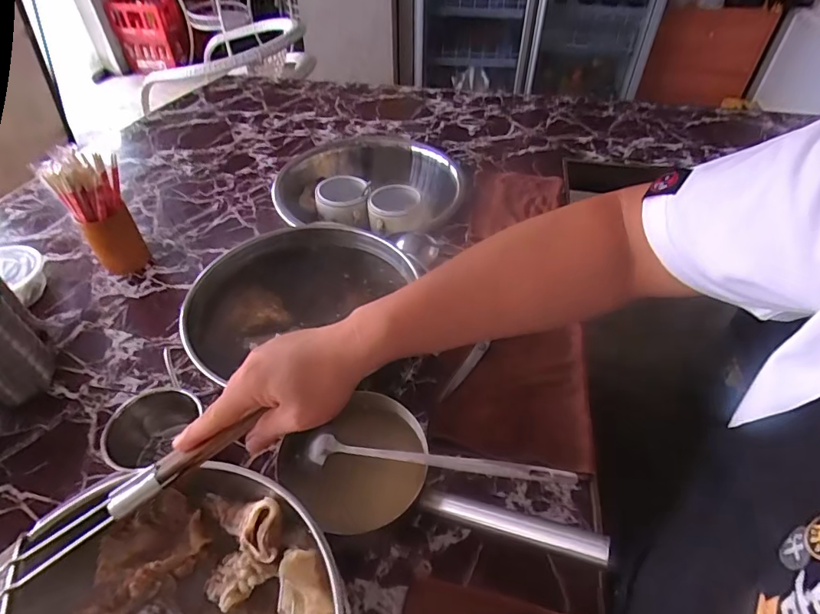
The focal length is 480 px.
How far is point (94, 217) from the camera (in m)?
0.826
